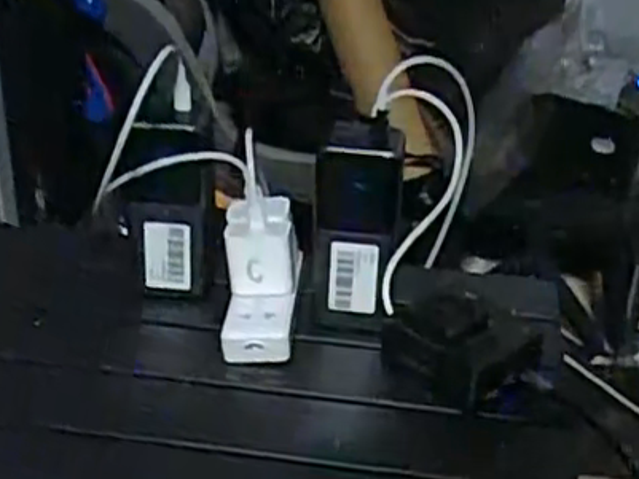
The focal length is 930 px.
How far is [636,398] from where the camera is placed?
3.982 feet

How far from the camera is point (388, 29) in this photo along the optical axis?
1.232 metres

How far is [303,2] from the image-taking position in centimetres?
121.0

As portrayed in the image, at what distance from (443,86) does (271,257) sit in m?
0.158

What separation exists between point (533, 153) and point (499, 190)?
80mm

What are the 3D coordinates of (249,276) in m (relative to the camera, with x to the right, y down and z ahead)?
(-0.045, 0.023, 0.600)

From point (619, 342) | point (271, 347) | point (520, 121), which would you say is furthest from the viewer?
point (619, 342)

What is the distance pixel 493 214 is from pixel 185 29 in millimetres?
501

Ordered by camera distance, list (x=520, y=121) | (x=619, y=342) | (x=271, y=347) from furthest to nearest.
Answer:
(x=619, y=342) > (x=520, y=121) > (x=271, y=347)

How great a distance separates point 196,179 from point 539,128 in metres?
0.702

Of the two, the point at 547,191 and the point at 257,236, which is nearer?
the point at 257,236

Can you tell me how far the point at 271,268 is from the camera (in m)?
0.602

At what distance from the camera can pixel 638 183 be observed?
138.3 cm

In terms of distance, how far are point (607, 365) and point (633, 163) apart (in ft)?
0.994

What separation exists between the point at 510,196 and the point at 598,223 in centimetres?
18.6

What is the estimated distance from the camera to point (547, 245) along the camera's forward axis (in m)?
1.404

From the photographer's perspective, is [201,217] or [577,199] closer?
[201,217]

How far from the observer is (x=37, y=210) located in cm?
122.8

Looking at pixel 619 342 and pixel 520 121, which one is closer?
pixel 520 121

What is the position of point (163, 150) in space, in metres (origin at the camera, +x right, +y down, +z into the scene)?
(-0.099, -0.056, 0.587)

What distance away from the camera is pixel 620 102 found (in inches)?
48.55

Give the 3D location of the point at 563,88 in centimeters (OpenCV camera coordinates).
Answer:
(33.4, -20.7, 125.4)

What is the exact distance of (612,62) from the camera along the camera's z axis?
1301 millimetres
